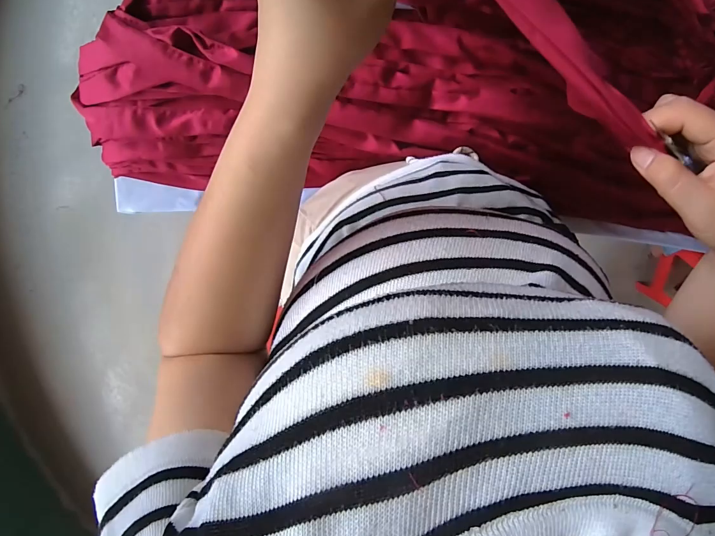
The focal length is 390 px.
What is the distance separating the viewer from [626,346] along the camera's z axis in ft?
0.407

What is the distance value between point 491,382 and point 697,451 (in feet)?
0.329

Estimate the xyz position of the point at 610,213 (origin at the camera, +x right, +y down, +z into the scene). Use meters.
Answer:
(0.360, -0.085, 0.478)

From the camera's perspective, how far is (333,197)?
386mm

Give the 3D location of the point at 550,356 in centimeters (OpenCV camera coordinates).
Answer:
(6.8, 3.2, 12.5)

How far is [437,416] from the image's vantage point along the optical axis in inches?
4.51

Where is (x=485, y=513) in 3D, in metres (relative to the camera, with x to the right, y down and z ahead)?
(0.038, 0.081, 0.106)

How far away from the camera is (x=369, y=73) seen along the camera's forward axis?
1.081 ft

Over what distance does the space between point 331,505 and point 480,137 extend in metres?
0.360

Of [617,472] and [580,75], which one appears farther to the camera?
[580,75]

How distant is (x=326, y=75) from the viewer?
0.497ft

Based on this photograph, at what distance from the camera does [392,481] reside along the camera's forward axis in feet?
0.353

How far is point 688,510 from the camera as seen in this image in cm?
9.3

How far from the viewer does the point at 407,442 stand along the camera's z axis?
112 mm

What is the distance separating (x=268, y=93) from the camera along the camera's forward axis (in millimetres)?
162

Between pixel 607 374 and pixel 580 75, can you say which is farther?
pixel 580 75

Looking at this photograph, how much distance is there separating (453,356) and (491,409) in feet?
0.072

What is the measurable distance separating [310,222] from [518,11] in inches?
11.15

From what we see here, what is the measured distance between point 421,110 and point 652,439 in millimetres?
339

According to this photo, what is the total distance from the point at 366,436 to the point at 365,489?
1.7 cm
